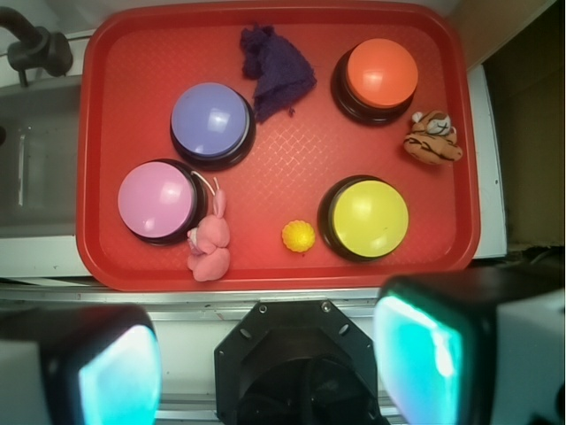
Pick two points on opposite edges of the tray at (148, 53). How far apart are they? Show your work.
True span ≈ 39.8 cm
Edge pixels: (80, 148), (472, 141)
Span in the image = √((472 - 80)² + (148 - 141)²) = 392 px
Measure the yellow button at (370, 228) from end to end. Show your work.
True span ≈ 6.9 cm
Edge pixels: (370, 181), (370, 257)
Span in the image = 257 - 181 = 76 px
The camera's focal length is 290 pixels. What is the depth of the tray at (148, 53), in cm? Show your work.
Distance from the camera = focal length × true span / span in the image = 290 × 39.8 / 392 = 29.4 cm
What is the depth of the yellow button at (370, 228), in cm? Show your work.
Distance from the camera = focal length × true span / span in the image = 290 × 6.9 / 76 = 26.3 cm
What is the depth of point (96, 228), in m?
0.288
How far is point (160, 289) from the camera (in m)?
0.279
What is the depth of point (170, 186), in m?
0.261
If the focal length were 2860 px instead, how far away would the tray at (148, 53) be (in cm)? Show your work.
Distance from the camera = focal length × true span / span in the image = 2860 × 39.8 / 392 = 290.4 cm
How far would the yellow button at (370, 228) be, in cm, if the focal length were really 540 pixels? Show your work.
Distance from the camera = focal length × true span / span in the image = 540 × 6.9 / 76 = 49.0 cm
